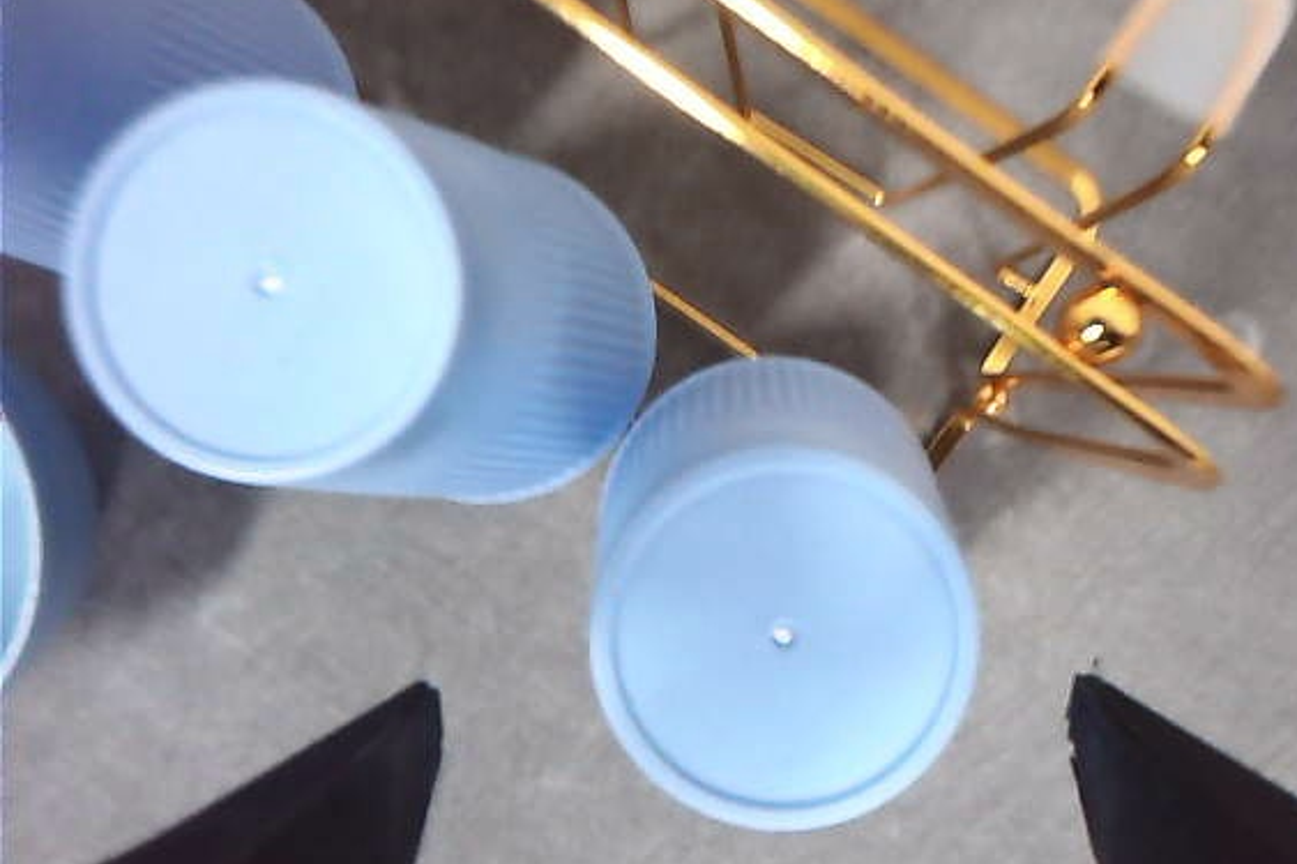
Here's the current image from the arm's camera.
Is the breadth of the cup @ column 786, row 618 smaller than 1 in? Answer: No
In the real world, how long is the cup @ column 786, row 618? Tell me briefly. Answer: Somewhere around 3.0 in.
